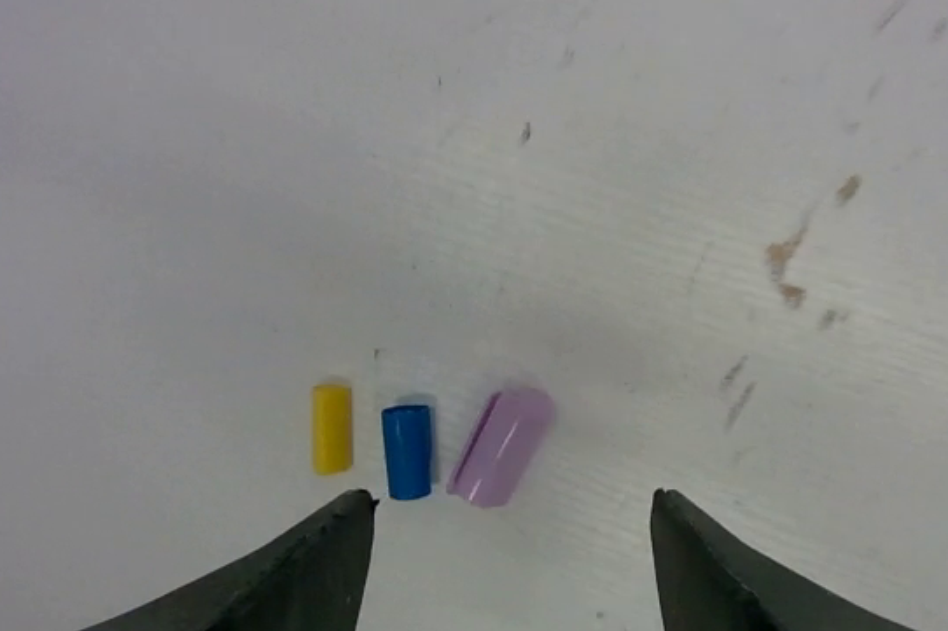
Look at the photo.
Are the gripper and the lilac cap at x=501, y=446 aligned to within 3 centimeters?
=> no
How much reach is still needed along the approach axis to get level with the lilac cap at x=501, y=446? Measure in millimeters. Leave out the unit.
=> 53
